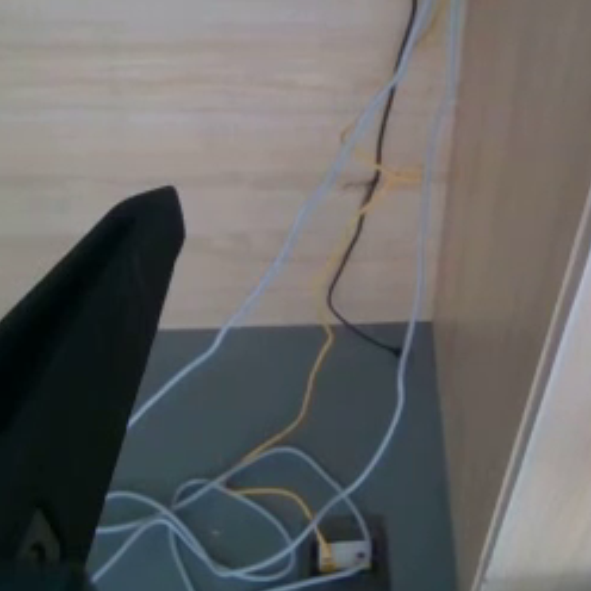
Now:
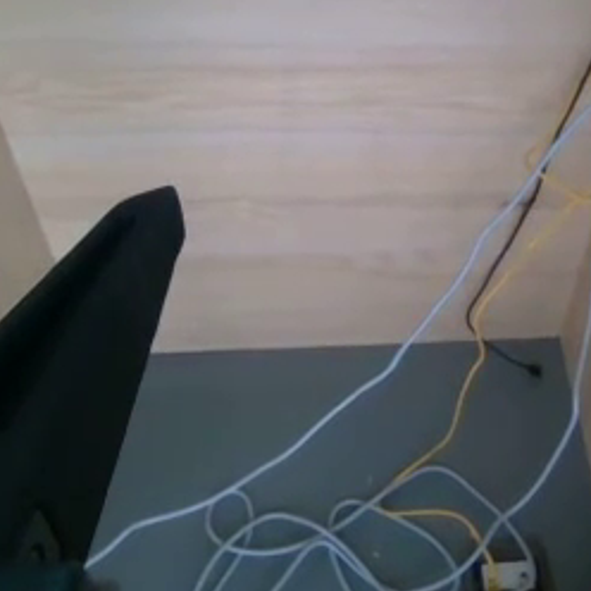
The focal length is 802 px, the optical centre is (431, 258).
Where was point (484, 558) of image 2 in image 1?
[316, 537]
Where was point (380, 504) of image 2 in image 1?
[224, 483]
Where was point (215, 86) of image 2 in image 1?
[33, 63]
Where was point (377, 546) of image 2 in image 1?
[217, 525]
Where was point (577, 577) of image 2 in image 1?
[415, 559]
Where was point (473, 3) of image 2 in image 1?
out of view
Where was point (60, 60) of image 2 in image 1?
out of view
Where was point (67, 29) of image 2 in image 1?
out of view
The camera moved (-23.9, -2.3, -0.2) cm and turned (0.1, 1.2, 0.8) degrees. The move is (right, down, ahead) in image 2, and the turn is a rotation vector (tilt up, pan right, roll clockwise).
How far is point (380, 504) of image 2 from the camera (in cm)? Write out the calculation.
Match in image 1: (224, 483)
Lens distortion: small
Without the rotation = (224, 483) rotated by (-0.1, -1.2, -0.8) degrees = (209, 489)
Shift in x = 209 - 380 = -171 px
Pixels from centre = 209 - 431 = -222 px
Depth = (focal length * move right - pixels from centre * move ahead) / shift = (802 * (-23.9) - (-222) * (-0.2)) / (-171) = (-19167.8 - 44.4) / (-171) = -19212.2 / (-171) = 112.4 cm
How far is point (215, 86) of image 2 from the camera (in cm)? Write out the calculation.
Match in image 1: (33, 63)
Lens distortion: small
Without the rotation = (33, 63) rotated by (-0.1, -1.2, -0.8) degrees = (9, 68)
Shift in x = 9 - 215 = -206 px
Pixels from centre = 9 - 431 = -422 px
Depth = (focal length * move right - pixels from centre * move ahead) / shift = (802 * (-23.9) - (-422) * (-0.2)) / (-206) = (-19167.8 - 84.4) / (-206) = -19252.2 / (-206) = 93.5 cm
